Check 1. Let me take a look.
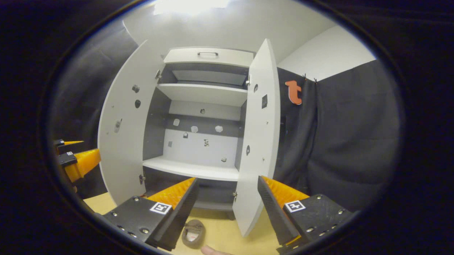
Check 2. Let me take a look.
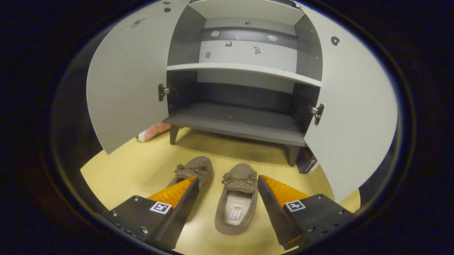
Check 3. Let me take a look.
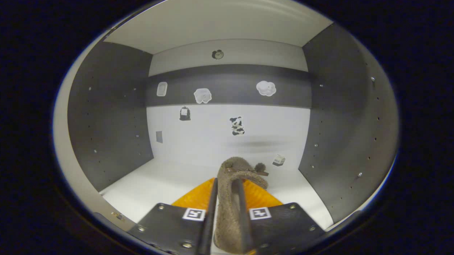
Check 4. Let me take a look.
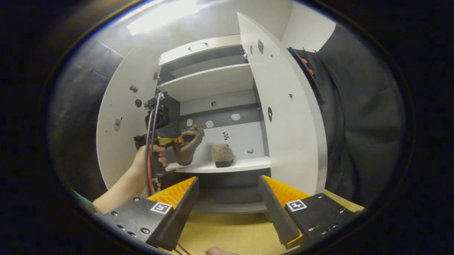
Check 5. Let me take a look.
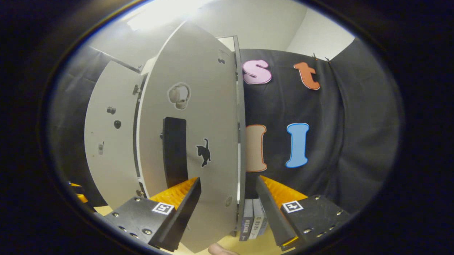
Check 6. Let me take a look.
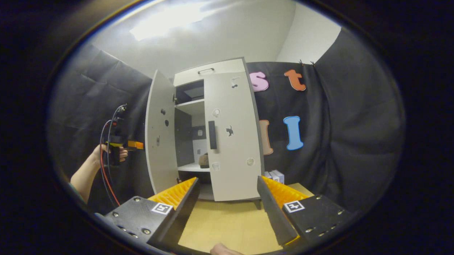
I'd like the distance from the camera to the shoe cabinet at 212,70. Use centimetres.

69.6

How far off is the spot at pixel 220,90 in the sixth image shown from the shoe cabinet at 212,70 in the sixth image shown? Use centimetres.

21.0

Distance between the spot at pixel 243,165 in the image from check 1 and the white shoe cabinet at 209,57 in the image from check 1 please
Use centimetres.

63.3

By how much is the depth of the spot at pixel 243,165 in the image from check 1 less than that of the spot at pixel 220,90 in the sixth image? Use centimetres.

21.4

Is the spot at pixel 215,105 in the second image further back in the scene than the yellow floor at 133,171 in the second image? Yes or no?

Yes

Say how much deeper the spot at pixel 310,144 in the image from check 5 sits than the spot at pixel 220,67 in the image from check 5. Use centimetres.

30.9

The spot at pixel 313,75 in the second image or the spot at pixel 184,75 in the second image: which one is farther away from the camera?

spot at pixel 184,75 in the second image

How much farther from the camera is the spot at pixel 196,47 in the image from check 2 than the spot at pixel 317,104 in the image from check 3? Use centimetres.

21.8

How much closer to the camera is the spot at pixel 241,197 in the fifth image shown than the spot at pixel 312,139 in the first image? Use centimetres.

59.3

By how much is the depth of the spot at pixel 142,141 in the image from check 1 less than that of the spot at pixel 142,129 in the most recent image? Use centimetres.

42.9

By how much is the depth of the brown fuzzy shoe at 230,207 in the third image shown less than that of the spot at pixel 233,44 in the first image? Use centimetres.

148.4

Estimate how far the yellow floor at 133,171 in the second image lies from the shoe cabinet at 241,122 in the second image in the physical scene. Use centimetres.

43.3

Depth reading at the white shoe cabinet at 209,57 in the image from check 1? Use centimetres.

52.4

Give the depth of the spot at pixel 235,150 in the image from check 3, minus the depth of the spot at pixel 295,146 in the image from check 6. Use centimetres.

-54.6

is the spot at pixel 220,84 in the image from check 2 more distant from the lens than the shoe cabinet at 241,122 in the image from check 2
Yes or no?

Yes

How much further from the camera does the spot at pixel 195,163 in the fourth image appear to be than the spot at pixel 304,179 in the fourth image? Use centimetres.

38.6

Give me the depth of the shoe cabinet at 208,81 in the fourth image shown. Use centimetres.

55.6

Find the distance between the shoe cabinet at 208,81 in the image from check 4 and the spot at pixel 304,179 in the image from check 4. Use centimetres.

59.8

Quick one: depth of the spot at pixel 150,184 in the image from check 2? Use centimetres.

24.6

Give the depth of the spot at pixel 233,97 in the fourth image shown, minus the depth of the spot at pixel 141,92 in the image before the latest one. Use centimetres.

24.3

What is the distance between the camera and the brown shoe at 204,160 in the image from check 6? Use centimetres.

63.4

